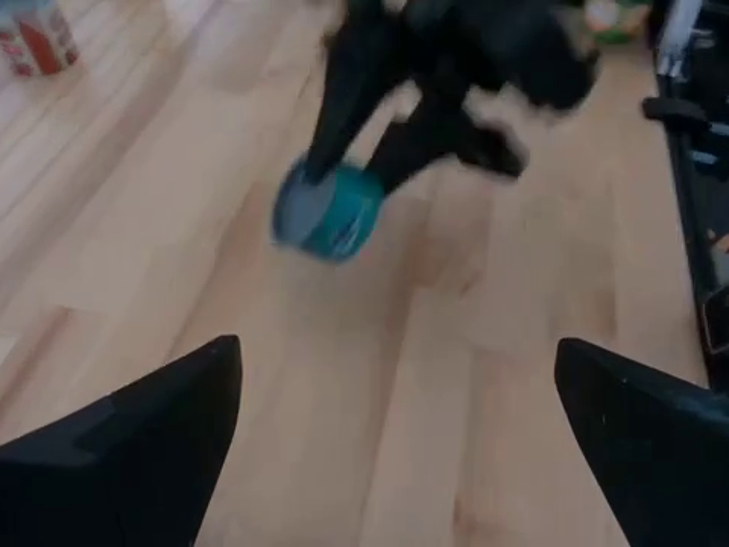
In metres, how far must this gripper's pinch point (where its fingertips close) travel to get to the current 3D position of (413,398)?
0.189

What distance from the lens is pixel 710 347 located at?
312mm

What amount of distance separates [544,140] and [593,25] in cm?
20.1

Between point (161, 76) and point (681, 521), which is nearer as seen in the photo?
point (681, 521)

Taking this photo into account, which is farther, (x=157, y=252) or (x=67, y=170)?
(x=67, y=170)

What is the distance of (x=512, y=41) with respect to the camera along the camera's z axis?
8.46 inches

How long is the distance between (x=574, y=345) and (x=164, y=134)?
39.1cm

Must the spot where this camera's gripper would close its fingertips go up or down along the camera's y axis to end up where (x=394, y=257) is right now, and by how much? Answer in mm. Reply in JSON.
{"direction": "up", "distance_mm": 31}

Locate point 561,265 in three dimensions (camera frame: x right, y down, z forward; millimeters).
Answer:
(142, -6, 355)

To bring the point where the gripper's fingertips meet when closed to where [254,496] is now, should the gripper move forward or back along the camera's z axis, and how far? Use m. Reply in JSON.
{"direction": "forward", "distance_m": 0.144}

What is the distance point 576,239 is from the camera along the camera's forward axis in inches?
14.58

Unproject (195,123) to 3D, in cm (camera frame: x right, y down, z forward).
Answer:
(-14.3, -12.6, 41.5)

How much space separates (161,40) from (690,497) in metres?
0.549

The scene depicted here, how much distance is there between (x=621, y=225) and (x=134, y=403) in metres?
0.393

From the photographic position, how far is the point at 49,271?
323 mm

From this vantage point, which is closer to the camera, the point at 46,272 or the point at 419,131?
the point at 419,131

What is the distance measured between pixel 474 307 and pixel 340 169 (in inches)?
5.26

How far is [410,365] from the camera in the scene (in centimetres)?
30.2

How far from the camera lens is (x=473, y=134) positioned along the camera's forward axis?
0.288 meters

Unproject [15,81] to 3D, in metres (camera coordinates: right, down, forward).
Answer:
(-0.310, -0.171, 0.434)

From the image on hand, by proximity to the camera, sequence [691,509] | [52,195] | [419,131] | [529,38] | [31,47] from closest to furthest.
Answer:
[691,509], [529,38], [419,131], [52,195], [31,47]

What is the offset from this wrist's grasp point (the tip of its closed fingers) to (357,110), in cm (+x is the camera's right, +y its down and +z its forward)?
(-1.3, -10.1, 13.6)

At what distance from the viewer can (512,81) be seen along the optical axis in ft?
0.745

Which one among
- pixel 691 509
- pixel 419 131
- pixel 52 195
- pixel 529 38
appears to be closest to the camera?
pixel 691 509

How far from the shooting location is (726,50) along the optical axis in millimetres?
569

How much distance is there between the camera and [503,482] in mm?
266

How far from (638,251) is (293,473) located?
0.962 feet
